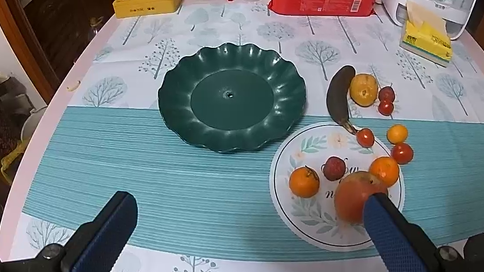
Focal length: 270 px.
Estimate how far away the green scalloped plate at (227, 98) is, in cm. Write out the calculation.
Real size ≈ 24.0 cm
Edge pixels: (158, 102), (305, 92)
Size in the image = √((305 - 158)² + (102 - 92)²) = 147 px
Depth = focal length × real size / size in the image = 270 × 24.0 / 147 = 44.1 cm
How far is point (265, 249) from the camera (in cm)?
30.2
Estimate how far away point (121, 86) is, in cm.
48.4
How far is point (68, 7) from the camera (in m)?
1.271
